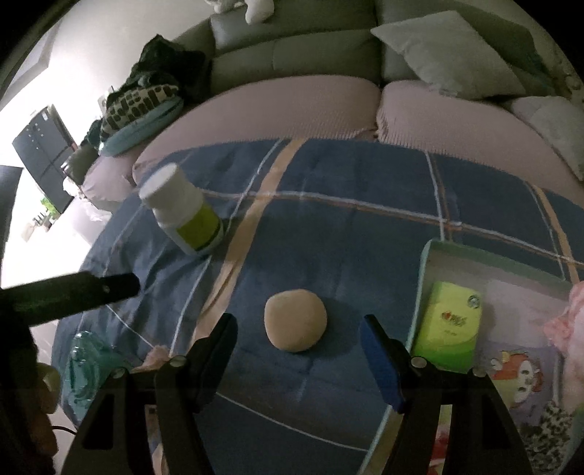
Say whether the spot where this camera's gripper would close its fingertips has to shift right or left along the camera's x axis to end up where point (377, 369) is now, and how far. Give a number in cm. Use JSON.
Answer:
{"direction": "right", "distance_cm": 3.4}

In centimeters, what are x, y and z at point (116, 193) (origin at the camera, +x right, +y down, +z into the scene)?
(-79.7, -28.6, 72.7)

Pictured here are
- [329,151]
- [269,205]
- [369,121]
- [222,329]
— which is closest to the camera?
[222,329]

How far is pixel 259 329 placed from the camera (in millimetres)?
180

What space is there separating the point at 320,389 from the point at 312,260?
0.364 feet

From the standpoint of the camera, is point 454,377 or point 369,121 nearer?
point 454,377

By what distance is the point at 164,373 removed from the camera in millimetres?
64

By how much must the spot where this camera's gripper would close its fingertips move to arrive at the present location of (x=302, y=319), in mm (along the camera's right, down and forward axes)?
(4, 9, 33)

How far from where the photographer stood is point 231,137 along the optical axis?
412mm

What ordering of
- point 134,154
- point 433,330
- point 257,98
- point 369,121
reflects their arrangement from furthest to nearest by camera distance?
point 134,154, point 257,98, point 369,121, point 433,330

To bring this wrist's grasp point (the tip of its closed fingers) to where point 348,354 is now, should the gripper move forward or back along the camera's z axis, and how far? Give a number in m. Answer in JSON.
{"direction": "forward", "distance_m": 0.025}

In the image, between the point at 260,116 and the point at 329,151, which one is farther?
the point at 260,116

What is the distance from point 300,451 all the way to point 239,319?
0.12 m

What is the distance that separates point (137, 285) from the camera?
0.450 feet

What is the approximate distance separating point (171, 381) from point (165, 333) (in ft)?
0.54

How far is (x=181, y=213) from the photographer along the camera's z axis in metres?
0.19

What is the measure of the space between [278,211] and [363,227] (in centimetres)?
9.4

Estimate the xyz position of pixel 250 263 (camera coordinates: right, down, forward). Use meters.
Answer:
(-0.044, 0.006, 0.216)

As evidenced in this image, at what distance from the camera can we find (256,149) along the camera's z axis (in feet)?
1.11

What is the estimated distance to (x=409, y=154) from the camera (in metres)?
0.26

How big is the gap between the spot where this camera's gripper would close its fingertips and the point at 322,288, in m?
0.06

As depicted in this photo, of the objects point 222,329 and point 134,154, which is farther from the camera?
point 134,154

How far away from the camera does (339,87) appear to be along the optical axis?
49.9cm

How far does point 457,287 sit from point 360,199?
5.36 inches

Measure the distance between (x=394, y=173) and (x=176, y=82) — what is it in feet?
3.45

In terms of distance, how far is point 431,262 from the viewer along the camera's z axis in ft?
0.56

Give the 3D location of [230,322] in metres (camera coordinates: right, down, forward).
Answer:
(-0.032, 0.032, 0.104)
